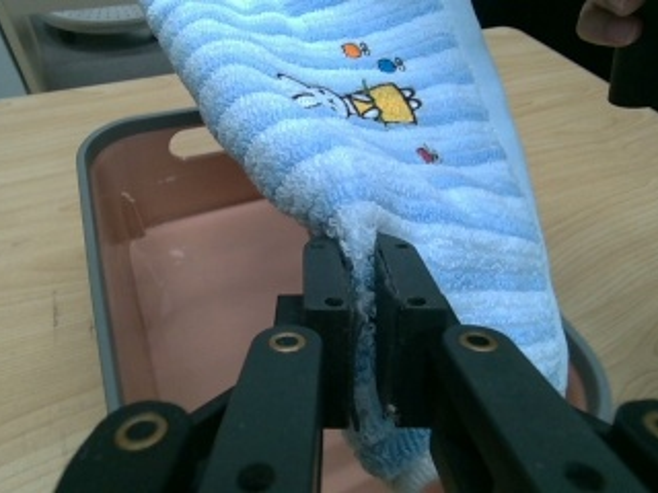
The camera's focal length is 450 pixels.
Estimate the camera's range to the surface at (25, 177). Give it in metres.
about 0.360 m

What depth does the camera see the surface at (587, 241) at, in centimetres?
about 37.8 cm

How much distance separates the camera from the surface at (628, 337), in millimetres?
about 317 mm

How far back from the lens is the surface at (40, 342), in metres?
about 0.267 m

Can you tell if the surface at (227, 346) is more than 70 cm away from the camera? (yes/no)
no

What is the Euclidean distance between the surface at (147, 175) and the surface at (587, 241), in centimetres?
about 35.2 cm

